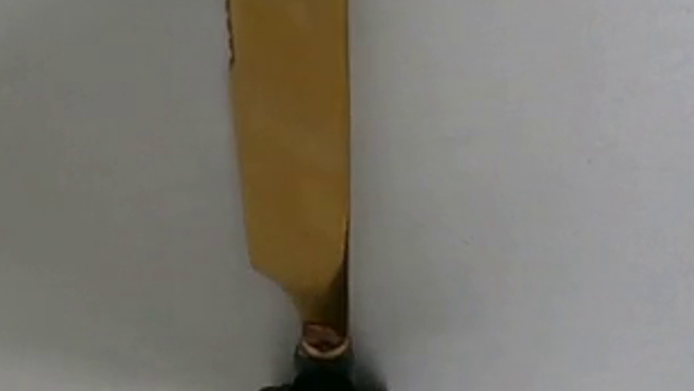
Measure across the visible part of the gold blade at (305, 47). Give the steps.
True size ≈ 1.4 cm
Opposite edges: (229, 50), (348, 46)
Apparent size = √((348 - 229)² + (50 - 46)²) = 119 px
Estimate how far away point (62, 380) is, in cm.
15.6
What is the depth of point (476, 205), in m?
0.12
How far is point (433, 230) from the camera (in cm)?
12.3
